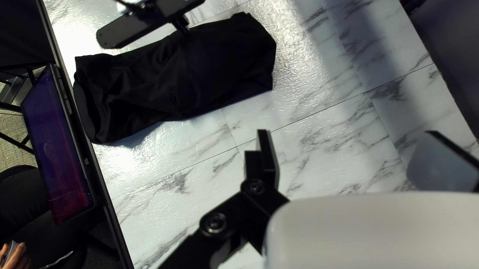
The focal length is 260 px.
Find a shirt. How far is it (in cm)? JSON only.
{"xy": [175, 80], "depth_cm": 57.3}
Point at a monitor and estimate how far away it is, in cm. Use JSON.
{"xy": [57, 149], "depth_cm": 61.5}
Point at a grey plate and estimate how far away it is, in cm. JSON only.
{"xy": [439, 164], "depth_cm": 12.8}
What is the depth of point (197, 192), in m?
0.574
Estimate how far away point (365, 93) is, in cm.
57.0
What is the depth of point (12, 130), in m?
1.423
